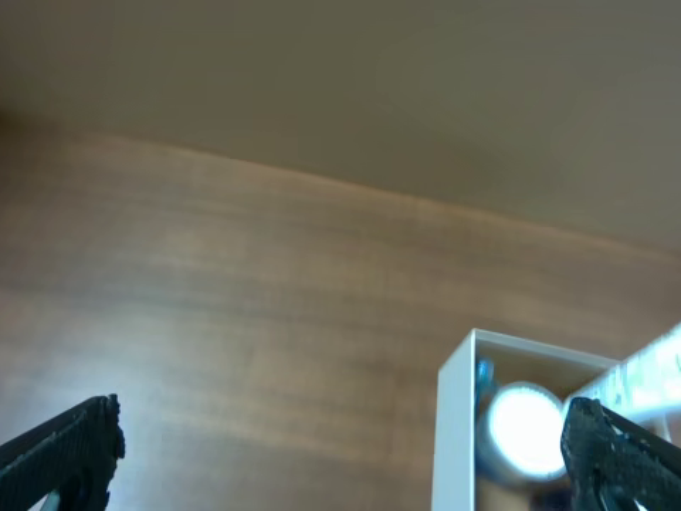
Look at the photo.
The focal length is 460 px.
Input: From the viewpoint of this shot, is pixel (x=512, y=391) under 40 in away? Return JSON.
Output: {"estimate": true}
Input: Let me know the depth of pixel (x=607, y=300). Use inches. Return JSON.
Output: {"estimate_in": 24.2}
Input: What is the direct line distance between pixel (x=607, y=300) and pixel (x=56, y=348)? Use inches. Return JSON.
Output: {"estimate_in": 26.4}
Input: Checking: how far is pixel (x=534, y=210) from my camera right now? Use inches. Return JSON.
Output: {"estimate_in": 26.3}
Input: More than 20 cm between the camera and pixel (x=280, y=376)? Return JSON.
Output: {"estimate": true}
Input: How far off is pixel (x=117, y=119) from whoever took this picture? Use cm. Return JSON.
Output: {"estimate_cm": 64.3}
